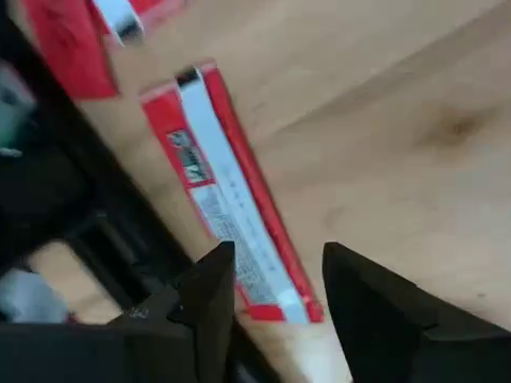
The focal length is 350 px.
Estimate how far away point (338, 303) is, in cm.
8.7
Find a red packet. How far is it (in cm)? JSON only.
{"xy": [185, 105], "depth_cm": 15.6}
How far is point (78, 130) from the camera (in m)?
0.179
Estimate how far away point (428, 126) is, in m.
0.120
